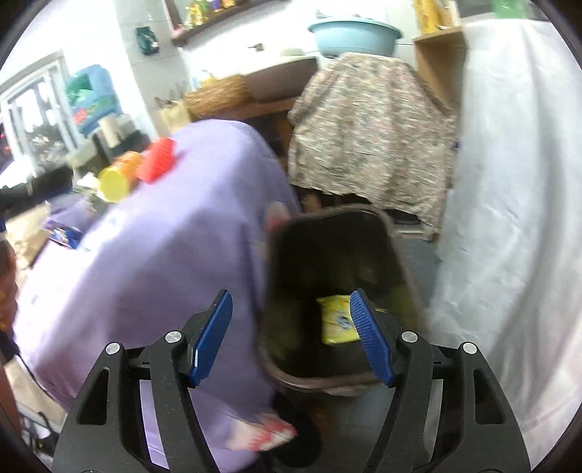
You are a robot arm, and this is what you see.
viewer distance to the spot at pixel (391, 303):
13 in
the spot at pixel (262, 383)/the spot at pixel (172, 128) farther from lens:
the spot at pixel (172, 128)
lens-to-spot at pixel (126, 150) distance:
32 in
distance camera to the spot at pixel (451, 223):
21 in
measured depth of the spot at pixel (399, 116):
22 in
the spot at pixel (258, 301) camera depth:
12 in
